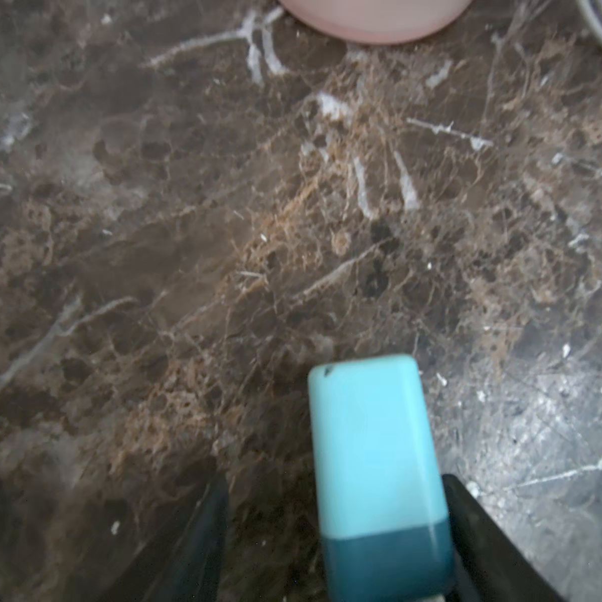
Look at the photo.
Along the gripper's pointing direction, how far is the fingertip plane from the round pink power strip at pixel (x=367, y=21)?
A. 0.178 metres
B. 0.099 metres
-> B
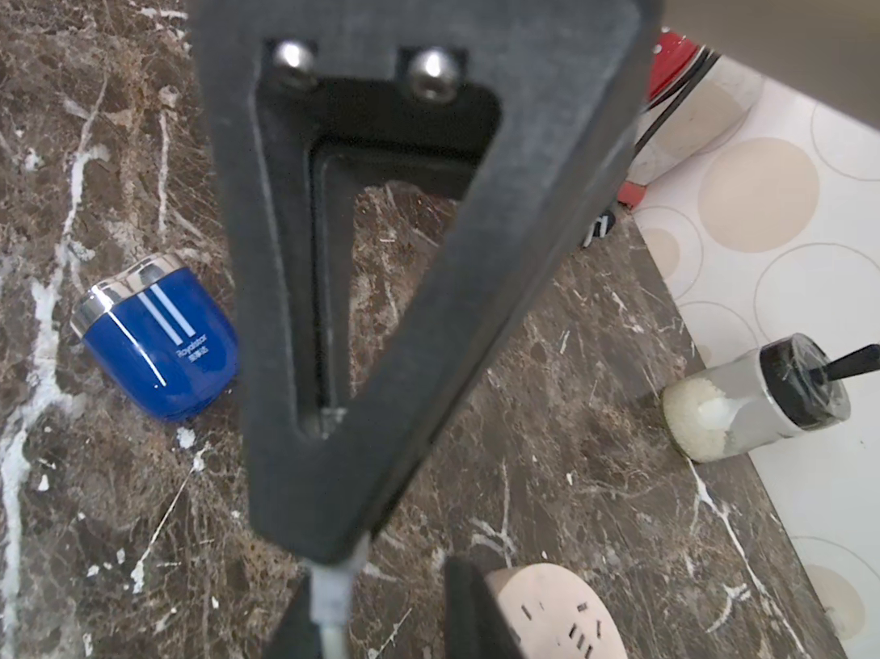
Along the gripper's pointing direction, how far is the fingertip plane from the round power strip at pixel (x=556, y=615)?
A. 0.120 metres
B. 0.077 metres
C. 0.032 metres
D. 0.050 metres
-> A
